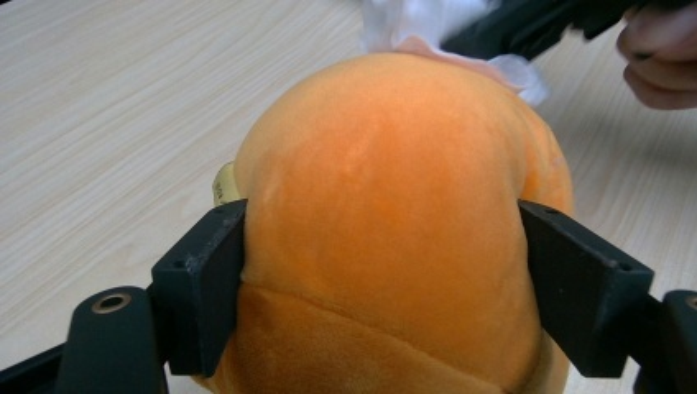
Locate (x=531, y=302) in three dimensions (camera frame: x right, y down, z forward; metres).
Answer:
(0.042, 0.024, 0.080)

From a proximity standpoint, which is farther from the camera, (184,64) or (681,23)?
(184,64)

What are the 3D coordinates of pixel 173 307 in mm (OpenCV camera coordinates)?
(-30, 20, 62)

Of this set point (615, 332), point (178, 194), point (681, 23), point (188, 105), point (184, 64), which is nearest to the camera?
point (615, 332)

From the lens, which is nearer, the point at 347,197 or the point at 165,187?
the point at 347,197

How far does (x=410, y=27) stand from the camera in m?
0.103

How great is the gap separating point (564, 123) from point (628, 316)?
0.202m

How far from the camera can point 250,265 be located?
81mm

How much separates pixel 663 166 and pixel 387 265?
0.221 metres

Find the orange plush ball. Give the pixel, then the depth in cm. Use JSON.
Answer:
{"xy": [387, 229], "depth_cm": 7.4}

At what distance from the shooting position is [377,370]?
70mm

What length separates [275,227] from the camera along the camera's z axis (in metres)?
0.079

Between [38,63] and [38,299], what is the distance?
0.224 metres

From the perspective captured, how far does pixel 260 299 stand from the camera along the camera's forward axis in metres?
0.078

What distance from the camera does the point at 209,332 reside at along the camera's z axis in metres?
0.066

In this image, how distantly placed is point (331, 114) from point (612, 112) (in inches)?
9.22

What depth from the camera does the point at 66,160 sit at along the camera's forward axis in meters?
0.226

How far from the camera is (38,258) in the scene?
7.30 inches
